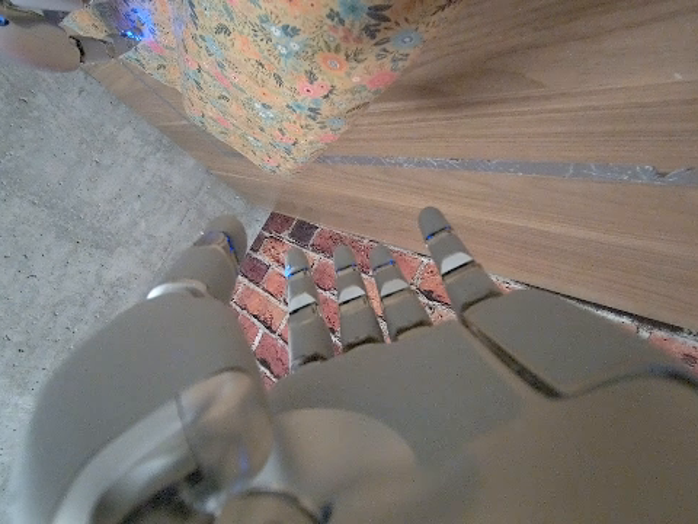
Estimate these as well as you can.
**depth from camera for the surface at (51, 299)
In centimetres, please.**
66.1 cm

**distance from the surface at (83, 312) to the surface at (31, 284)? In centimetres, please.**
11.7 cm

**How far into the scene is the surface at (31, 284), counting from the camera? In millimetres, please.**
629 mm

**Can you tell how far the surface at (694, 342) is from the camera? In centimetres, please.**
41.0 cm

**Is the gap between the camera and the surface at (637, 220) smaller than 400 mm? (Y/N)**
Y

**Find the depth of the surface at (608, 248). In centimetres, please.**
34.5 cm

